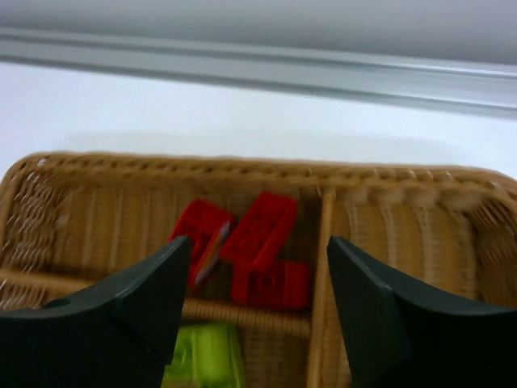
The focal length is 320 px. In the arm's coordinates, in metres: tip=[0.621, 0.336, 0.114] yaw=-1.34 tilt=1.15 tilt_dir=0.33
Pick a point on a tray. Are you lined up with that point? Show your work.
Tray: at (242, 166)
Where the gripper would land if lowered straight down: (286, 260)
Gap right in the image: about -0.025 m
Gap up in the image: about 0.063 m
Image right, in the arm's axes = (cos(yaw), sin(yaw)) = (cos(-1.34), sin(-1.34)) = (0.229, -0.973)
Image up, in the arm's axes = (-sin(yaw), cos(yaw)) = (0.973, 0.229)
Move = gap right * image right + gap up * image up = -0.025 * (0.229, -0.973) + 0.063 * (0.973, 0.229) = (0.056, 0.039) m
New position = tip + move = (0.621, 0.336) + (0.056, 0.039) = (0.677, 0.375) m
Distance to move = sqrt(0.056^2 + 0.039^2) = 0.068 m
Lined up (within 0.02 m)? 0.068 >= 0.02, so no
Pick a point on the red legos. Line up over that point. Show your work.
Red legos: at (258, 235)
Where the gripper would land if lowered straight down: (286, 260)
Gap right in the image: about -0.018 m
Gap up in the image: about 0.018 m
Image right, in the arm's axes = (cos(yaw), sin(yaw)) = (cos(-1.34), sin(-1.34)) = (0.229, -0.973)
Image up, in the arm's axes = (-sin(yaw), cos(yaw)) = (0.973, 0.229)
Move = gap right * image right + gap up * image up = -0.018 * (0.229, -0.973) + 0.018 * (0.973, 0.229) = (0.013, 0.022) m
New position = tip + move = (0.621, 0.336) + (0.013, 0.022) = (0.634, 0.358) m
Distance to move = sqrt(0.013^2 + 0.022^2) = 0.026 m
Lined up to begin with (within 0.02 m)? 0.026 >= 0.02, so no
